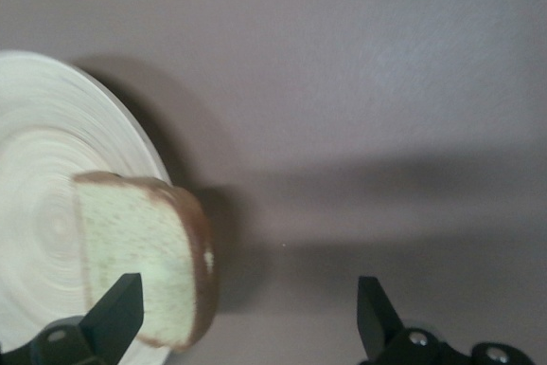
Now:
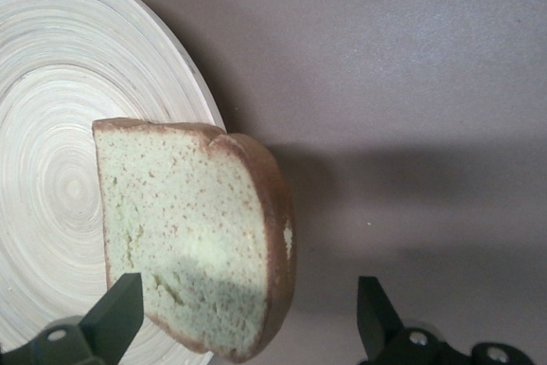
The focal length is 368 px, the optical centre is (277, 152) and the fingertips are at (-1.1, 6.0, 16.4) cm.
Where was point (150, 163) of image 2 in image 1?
[115, 208]
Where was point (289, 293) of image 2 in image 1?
[213, 297]
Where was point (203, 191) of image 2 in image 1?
[151, 228]
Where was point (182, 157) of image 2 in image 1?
[136, 205]
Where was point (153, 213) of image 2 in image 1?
[119, 245]
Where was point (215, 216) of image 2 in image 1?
[160, 246]
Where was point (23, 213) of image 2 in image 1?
[15, 248]
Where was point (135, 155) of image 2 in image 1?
[104, 202]
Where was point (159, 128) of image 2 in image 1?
[119, 183]
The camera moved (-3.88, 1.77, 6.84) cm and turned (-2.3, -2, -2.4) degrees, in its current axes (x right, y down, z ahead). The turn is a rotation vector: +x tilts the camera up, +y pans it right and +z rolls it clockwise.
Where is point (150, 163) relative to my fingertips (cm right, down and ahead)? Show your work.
Match in image 1: (115, 208)
Lens distortion: small
With the camera's turn undone = (115, 208) rotated by (2.3, 2, 2.4) degrees = (129, 186)
Shift in y = 186 − 163 = 23 px
Pixels from centre = 186 − 152 = 34 px
Depth = (focal length × move down − pixels from centre × move ahead) / shift = (368 × 1.77 − 34 × 6.84) / 23 = (651.36 − 232.56) / 23 = 418.8 / 23 = 18.2 cm
Right of the camera = (x − centre x) × depth / focal length = (150 − 277) × 18.2 / 368 = -6.3 cm
Down from the camera = (y − centre y) × depth / focal length = (163 − 152) × 18.2 / 368 = 0.5 cm
Offset = (right, down, depth) − fingertips = (-6.3, 0.5, 18.2) − (-1.1, 6.0, 16.4) = (-5.2, -5.5, 1.8) cm
Would the fingertips close on that exact spot? no
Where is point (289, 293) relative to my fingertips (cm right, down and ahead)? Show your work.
Match in image 1: (213, 297)
Lens distortion: small
With the camera's turn undone = (213, 297) rotated by (2.3, 2, 2.4) degrees = (221, 277)
Shift in x = 221 − 289 = -68 px
Pixels from centre = 221 − 277 = -56 px
Depth = (focal length × move right − pixels from centre × move ahead) / shift = (368 × (-3.88) − (-56) × 6.84) / (-68) = (-1427.84 − (-383.04)) / (-68) = -1044.8 / (-68) = 15.4 cm
Right of the camera = (x − centre x) × depth / focal length = (289 − 277) × 15.4 / 368 = 0.5 cm
Down from the camera = (y − centre y) × depth / focal length = (293 − 152) × 15.4 / 368 = 5.9 cm
Offset = (right, down, depth) − fingertips = (0.5, 5.9, 15.4) − (-1.1, 6.0, 16.4) = (1.6, -0.1, -1.0) cm
Would the fingertips close on that exact spot? yes
